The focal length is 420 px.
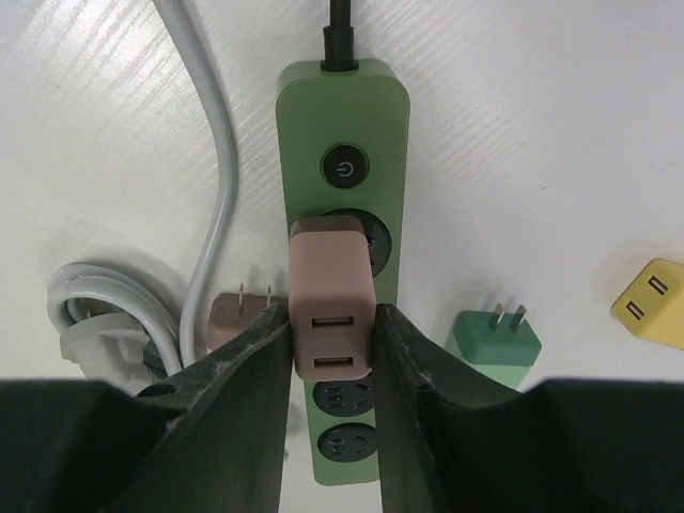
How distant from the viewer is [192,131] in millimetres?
164

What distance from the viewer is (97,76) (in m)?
0.15

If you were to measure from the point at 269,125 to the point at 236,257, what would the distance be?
66 millimetres

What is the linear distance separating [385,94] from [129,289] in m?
0.14

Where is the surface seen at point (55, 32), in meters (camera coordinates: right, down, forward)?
(-0.097, -0.075, 0.141)

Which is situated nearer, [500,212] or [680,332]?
[500,212]

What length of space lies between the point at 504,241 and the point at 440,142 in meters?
0.07

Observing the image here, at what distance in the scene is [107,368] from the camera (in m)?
0.17

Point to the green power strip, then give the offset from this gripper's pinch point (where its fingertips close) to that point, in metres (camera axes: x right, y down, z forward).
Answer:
(342, 119), offset (0.004, -0.063, -0.011)

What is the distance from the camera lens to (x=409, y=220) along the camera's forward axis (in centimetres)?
19.6

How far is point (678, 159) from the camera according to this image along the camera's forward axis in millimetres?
190

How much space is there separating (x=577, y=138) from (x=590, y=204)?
3.8cm

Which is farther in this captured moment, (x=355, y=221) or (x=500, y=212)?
(x=500, y=212)

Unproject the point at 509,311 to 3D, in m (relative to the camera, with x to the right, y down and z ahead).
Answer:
(0.096, 0.033, 0.237)

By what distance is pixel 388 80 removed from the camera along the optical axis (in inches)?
5.21

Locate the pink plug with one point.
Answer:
[332,295]

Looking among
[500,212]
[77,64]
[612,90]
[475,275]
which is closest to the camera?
[77,64]

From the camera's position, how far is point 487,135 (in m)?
0.17

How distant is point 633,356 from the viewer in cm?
27.1
